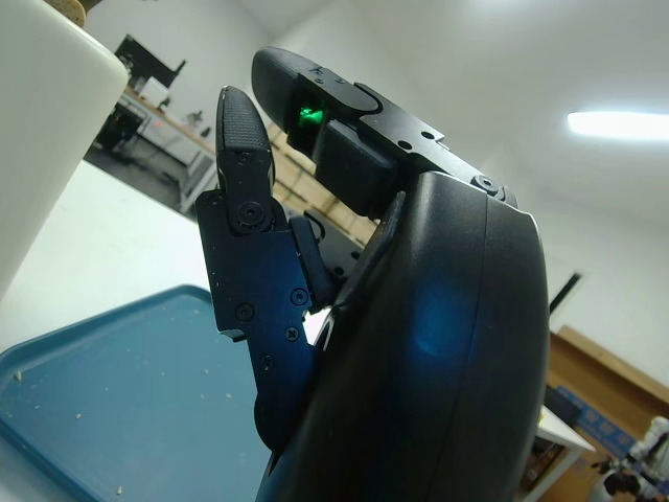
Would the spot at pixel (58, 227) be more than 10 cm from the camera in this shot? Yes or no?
yes
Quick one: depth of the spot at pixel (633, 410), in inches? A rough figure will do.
90
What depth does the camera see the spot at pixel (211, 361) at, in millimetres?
275
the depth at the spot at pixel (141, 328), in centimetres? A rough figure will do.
25
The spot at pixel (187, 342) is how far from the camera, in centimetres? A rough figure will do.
28
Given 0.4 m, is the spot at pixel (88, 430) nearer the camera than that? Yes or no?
yes
